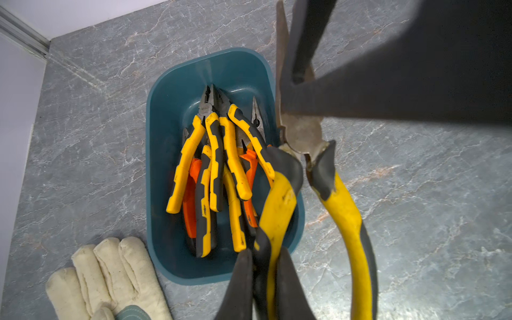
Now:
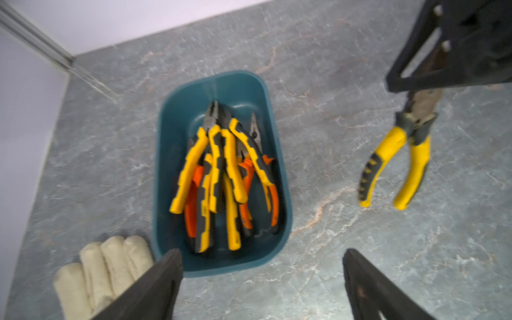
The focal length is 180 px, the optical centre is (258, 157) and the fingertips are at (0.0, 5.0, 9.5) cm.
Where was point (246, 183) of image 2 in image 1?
[249, 177]
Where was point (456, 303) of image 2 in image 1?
[480, 298]
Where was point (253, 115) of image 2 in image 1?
[254, 99]
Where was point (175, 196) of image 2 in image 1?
[171, 194]
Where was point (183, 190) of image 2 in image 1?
[180, 186]
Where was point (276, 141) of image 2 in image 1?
[281, 128]
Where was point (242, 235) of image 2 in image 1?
[247, 234]
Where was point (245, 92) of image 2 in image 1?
[244, 73]
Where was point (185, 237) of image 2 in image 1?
[185, 237]
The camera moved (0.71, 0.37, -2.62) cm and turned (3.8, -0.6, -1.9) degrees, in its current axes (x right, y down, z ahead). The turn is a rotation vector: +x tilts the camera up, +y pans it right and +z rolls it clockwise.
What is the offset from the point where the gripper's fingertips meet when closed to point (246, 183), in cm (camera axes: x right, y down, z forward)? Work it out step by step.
Match in image 1: (249, 177)
Lens distortion: small
Corrected for the turn = (249, 177) rotated by (-3.8, 0.6, 1.9) degrees = (250, 189)
Disparity in y = 189 − 183 = 6 px, too small to triangulate
Depth ≈ 24.2 cm
Right of the camera ≈ -1.6 cm
Down from the camera ≈ 3.2 cm
Offset = (right, down, depth) − fingertips = (-1.6, 3.2, 24.2) − (0.0, 5.0, 9.5) = (-1.6, -1.8, 14.7) cm
Would the fingertips close on that exact spot? no
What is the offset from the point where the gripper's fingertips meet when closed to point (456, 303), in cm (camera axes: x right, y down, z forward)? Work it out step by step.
Match in image 1: (480, 298)
Lens distortion: small
Corrected for the turn = (480, 298) rotated by (-3.8, 0.6, 1.9) degrees = (493, 329)
Disparity in x = 493 − 456 = 37 px
Pixels from centre = 493 − 258 = 235 px
Depth = (focal length × move right − pixels from centre × move ahead) ÷ disparity = (180 × 0.71 − 235 × (-2.62)) ÷ 37 = (127.8 − (-615.7)) ÷ 37 = 743.5 ÷ 37 = 20.1 cm
Right of the camera ≈ 22.2 cm
Down from the camera ≈ 15.4 cm
Offset = (right, down, depth) − fingertips = (22.2, 15.4, 20.1) − (0.0, 5.0, 9.5) = (22.2, 10.4, 10.6) cm
Would the fingertips close on that exact spot? no
